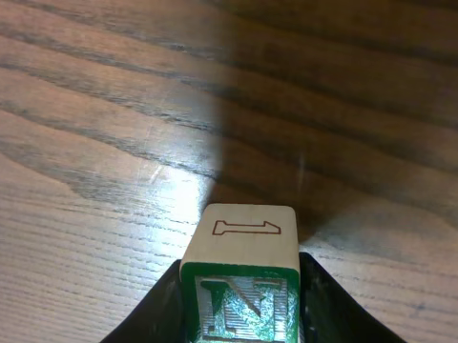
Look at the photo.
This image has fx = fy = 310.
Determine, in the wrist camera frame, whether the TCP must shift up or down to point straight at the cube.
Up.

